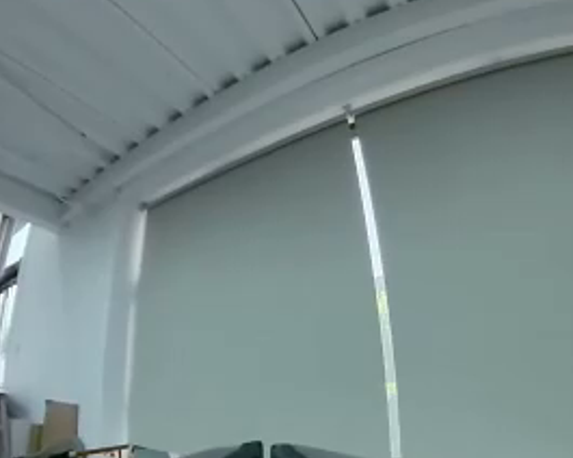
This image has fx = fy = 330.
Please compute the straight-line distance between the point at (221, 83) and the point at (200, 210). Answer in m. Leave out the unit.
0.90
The point at (405, 243) — depth (m)? Leave out the unit.
1.53
What's the camera-distance offset of the point at (137, 260) beyond the point at (511, 318) (m)? Leave out the unit.
1.33
How do the point at (513, 420) and the point at (200, 210) compare, which is closer to the camera?
point at (513, 420)
I want to know how far the point at (57, 234) is from the camera. Answer in m. Leave out the unit.
3.13
Report the point-to-point distance between the point at (137, 260) and the point at (513, 420). Answer in m. Leave out the unit.
2.65
Is the separation between the point at (221, 83) and the camera under 0.9 m?
no
